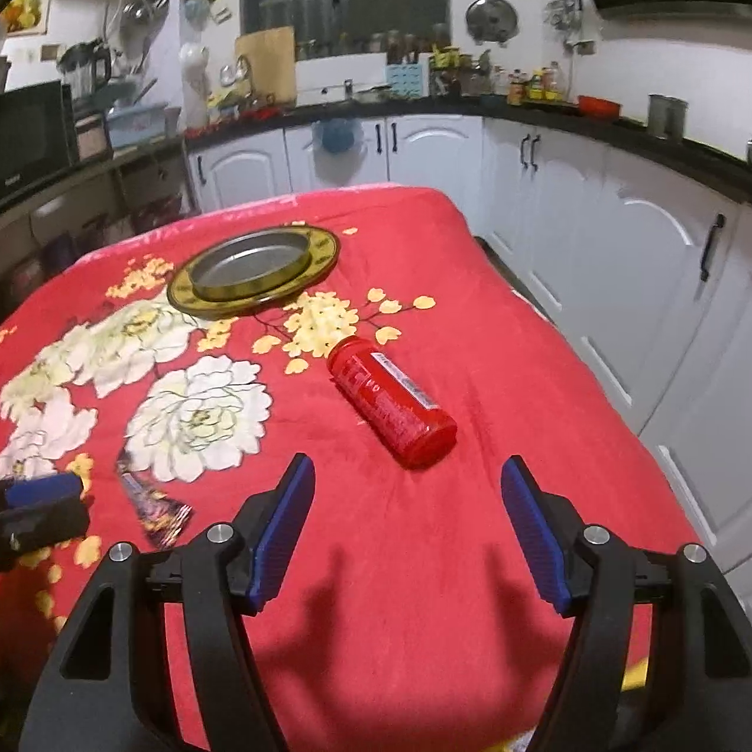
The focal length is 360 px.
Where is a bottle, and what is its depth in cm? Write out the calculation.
Position in the image: (392, 408)
Opposite edges: (368, 423), (411, 381)
Size in pixels = sqrt((411 - 368)^2 + (423 - 381)^2) = 60 px
Real size ≈ 3.4 cm
Distance = focal length * real size / size in pixels = 360 * 3.4 / 60 = 20.4 cm
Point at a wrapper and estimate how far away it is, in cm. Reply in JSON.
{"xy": [154, 504], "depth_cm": 15.8}
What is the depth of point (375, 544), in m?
0.15
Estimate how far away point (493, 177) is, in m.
1.30
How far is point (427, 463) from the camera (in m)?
0.19
